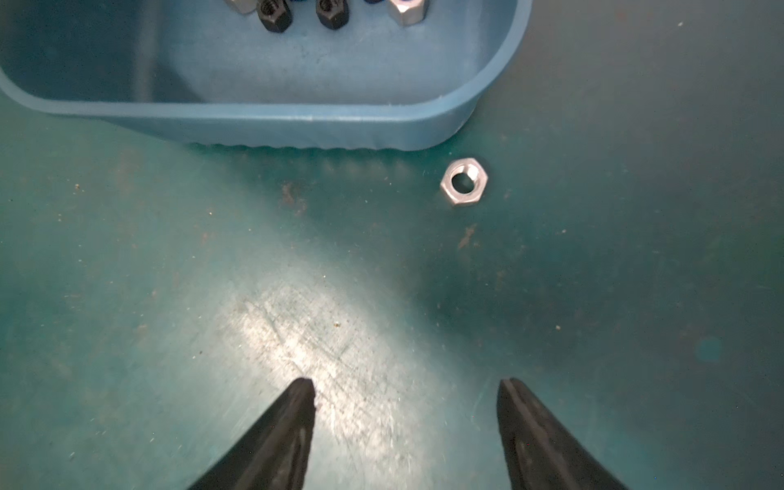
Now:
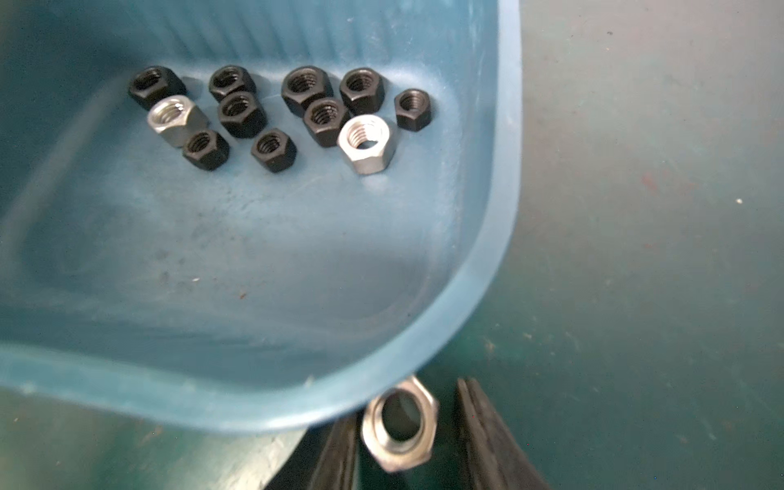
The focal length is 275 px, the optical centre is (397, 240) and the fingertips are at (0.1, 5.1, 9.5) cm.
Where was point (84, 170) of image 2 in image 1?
[172, 42]
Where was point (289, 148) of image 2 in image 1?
[345, 6]
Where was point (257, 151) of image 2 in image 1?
[321, 9]
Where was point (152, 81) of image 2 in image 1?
out of view
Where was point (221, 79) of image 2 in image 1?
out of view
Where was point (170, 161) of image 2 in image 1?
[243, 28]
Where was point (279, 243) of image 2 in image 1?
[352, 86]
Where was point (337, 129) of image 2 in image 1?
out of view
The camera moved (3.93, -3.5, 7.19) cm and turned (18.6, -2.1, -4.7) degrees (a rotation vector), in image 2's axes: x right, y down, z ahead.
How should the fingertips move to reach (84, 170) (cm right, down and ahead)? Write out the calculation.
Same point in image 1: (172, 42)
Lens distortion: small
Corrected for the turn = (172, 42) rotated by (-18.6, 2.1, 4.7) degrees = (232, 145)
Shift in x = 232 - 84 = 148 px
Pixels from centre = 232 - 397 = -165 px
Depth = (focal length × move right - pixels from centre × move ahead) / shift = (275 × 3.93 - (-165) × 7.19) / 148 = (1080.75 - (-1186.35)) / 148 = 2267.1 / 148 = 15.3 cm
Right of the camera ≈ -17.5 cm
Down from the camera ≈ -3.6 cm
Offset = (right, down, depth) - fingertips = (-17.5, -3.6, 15.3) - (0.1, 5.1, 9.5) = (-17.6, -8.7, 5.8) cm
Would the fingertips close on that exact spot? no
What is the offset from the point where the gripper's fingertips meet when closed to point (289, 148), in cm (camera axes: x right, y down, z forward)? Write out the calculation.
Same point in image 1: (345, 6)
Lens distortion: small
Corrected for the turn = (345, 6) rotated by (-18.6, 2.1, 4.7) degrees = (376, 128)
Shift in x = 376 - 289 = 87 px
Pixels from centre = 376 - 397 = -21 px
Depth = (focal length × move right - pixels from centre × move ahead) / shift = (275 × 3.93 - (-21) × 7.19) / 87 = (1080.75 - (-150.99)) / 87 = 1231.74 / 87 = 14.2 cm
Right of the camera ≈ -5.6 cm
Down from the camera ≈ -4.4 cm
Offset = (right, down, depth) - fingertips = (-5.6, -4.4, 14.2) - (0.1, 5.1, 9.5) = (-5.7, -9.5, 4.7) cm
Would the fingertips close on that exact spot? no
